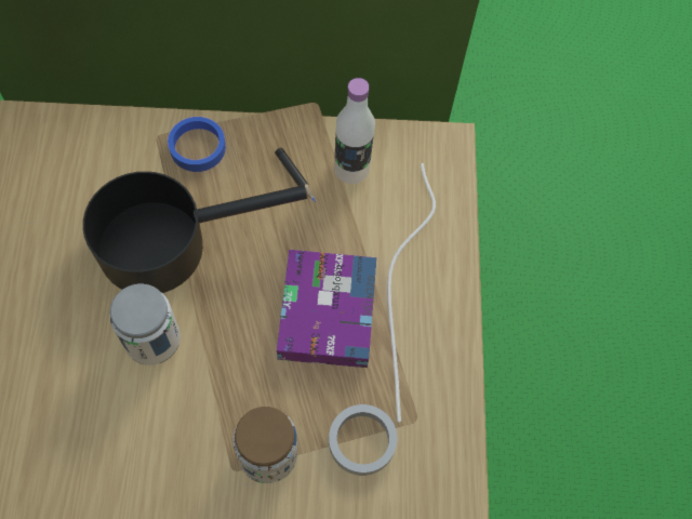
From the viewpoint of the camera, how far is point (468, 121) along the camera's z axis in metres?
2.261

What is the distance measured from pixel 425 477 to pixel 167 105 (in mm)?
1061

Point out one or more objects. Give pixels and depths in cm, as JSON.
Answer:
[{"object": "bottle", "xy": [354, 135], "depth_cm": 135.2}, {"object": "jar", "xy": [266, 444], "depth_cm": 117.6}, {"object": "marker", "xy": [293, 171], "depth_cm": 147.0}]

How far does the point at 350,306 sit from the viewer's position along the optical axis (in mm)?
1344

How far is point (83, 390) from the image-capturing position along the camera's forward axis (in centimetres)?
131.9

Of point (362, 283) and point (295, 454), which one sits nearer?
point (295, 454)

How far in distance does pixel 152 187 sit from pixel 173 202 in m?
0.045

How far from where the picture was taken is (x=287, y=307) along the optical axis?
4.394 ft

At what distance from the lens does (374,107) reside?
1.931 metres

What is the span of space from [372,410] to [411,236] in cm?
30.2

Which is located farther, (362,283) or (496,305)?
(496,305)

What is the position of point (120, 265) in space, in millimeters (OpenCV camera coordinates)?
(-354, 9, 1400)

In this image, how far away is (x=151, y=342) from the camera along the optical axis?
1252 millimetres

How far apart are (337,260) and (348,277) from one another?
3.3 centimetres

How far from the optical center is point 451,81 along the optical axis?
1837mm

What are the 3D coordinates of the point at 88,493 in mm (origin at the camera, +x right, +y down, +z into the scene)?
(-363, 330, 1257)

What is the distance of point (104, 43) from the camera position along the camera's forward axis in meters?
1.763

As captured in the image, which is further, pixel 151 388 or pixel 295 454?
pixel 151 388
